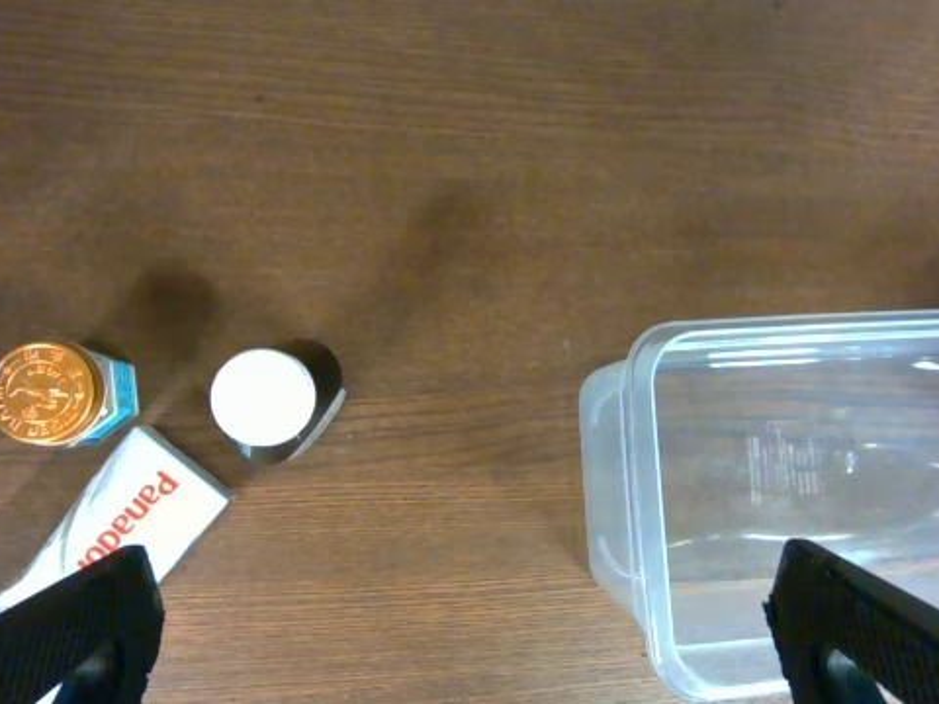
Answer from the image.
left or right for the container at pixel [63, 394]

left

please estimate depth for the container at pixel [63, 394]

around 9.4 inches

